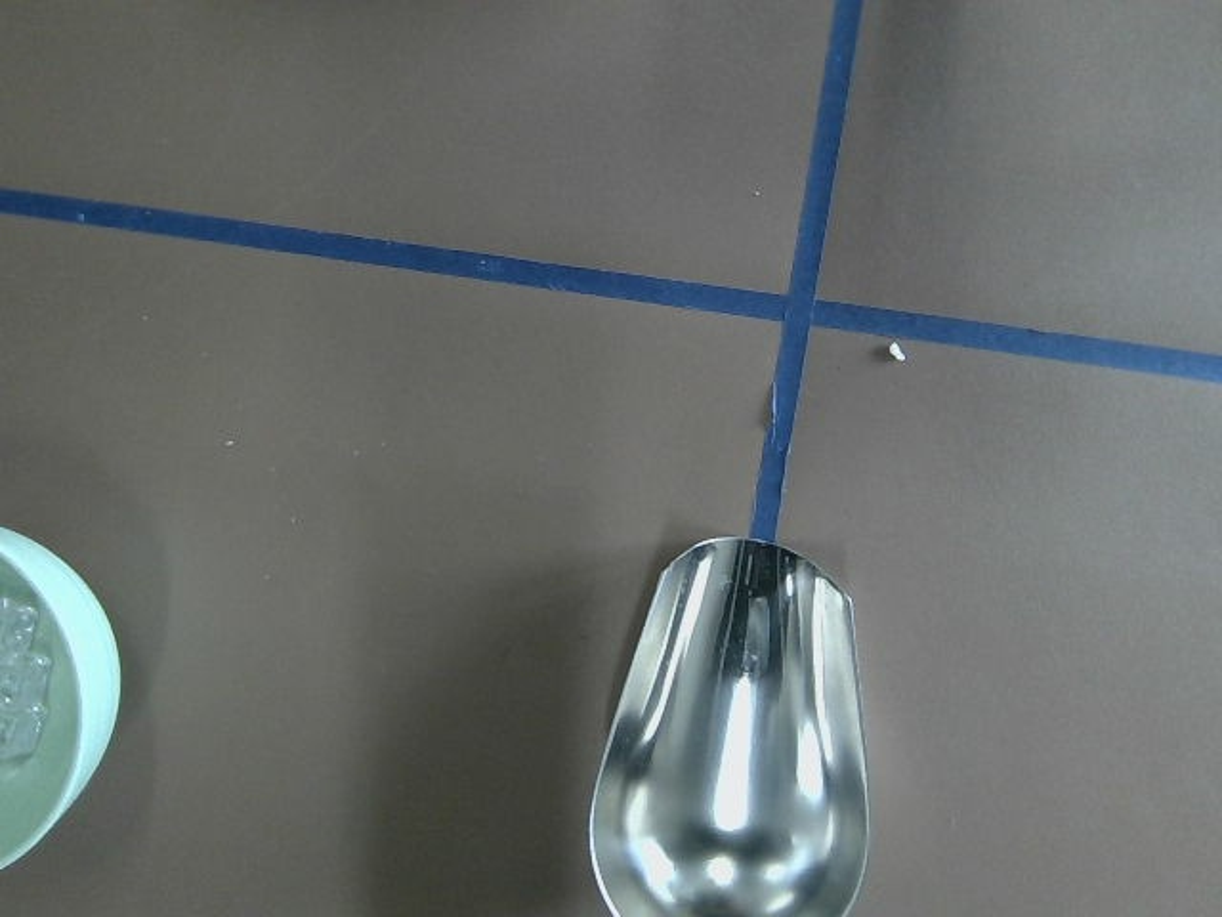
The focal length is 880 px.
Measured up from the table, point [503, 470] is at 0 centimetres.
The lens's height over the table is 34 centimetres.
